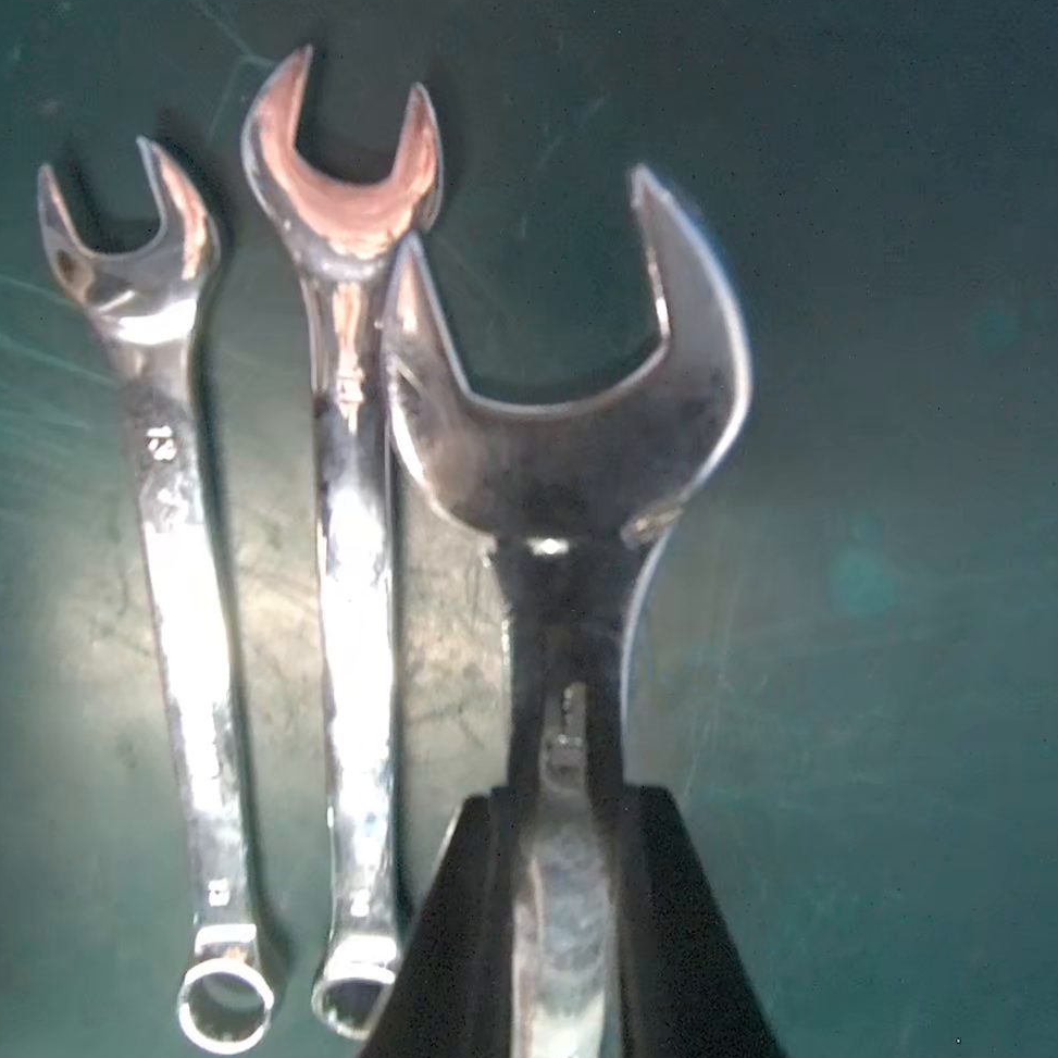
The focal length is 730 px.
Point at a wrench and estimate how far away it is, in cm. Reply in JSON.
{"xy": [139, 293], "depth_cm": 11.0}
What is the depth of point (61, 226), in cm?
10.7
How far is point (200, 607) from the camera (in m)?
0.127
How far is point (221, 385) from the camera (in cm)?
11.7
